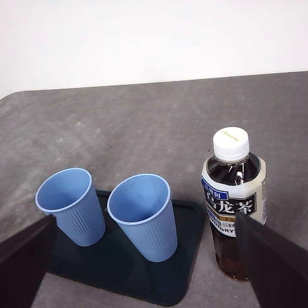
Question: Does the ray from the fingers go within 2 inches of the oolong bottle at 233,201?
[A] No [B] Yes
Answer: A

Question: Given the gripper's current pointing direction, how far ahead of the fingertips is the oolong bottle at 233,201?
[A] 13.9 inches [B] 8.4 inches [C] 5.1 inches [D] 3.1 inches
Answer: C

